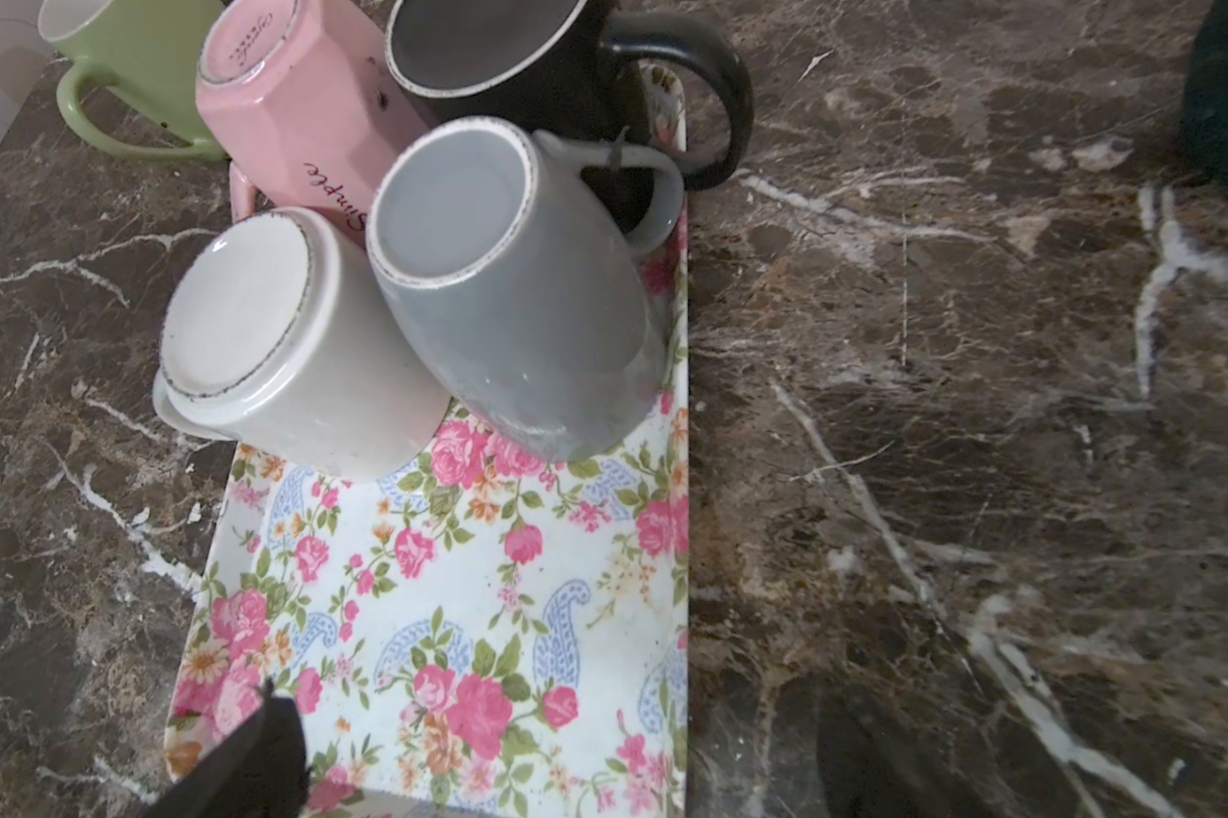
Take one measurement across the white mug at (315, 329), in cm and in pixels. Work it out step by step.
True span: about 7.8 cm
Endpoints: (278, 455), (344, 237)
Span in pixels = sqrt((344 - 278)^2 + (455 - 237)^2) = 228 px
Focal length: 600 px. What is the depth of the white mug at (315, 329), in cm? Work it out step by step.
Depth = focal length * true span / span in pixels = 600 * 7.8 / 228 = 20.5 cm
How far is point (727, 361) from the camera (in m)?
0.228
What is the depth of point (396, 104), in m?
0.226
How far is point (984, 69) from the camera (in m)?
0.232
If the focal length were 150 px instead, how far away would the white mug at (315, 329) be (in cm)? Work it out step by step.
Depth = focal length * true span / span in pixels = 150 * 7.8 / 228 = 5.1 cm
